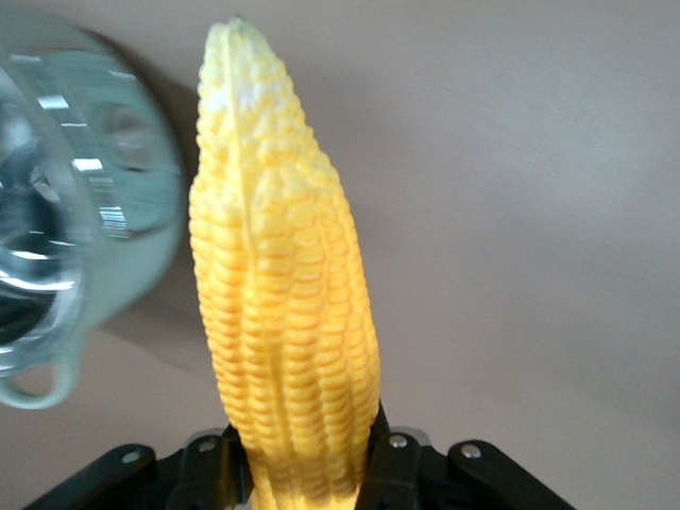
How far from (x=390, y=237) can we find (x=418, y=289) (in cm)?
5.3

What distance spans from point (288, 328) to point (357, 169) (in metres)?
0.241

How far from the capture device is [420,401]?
0.397 m

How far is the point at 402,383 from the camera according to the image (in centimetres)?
39.2

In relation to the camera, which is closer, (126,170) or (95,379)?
(126,170)

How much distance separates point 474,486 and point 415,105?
26.2 centimetres

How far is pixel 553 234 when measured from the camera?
1.053 feet

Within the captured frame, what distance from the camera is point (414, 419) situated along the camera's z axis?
40.7cm

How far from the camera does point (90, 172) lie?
236 millimetres

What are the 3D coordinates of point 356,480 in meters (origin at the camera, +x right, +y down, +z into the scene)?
(0.004, 0.066, 0.121)

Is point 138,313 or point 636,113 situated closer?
point 636,113

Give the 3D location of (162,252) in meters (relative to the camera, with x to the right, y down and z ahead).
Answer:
(-0.140, -0.003, 0.318)

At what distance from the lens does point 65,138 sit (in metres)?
0.225

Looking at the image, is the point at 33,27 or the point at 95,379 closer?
the point at 33,27

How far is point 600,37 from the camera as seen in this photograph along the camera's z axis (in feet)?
0.883

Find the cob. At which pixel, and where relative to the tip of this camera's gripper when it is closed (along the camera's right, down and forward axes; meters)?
[285, 299], offset (-0.002, -0.050, -0.068)

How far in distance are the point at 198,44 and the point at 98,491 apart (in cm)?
30.3

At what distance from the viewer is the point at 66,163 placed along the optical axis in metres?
0.222
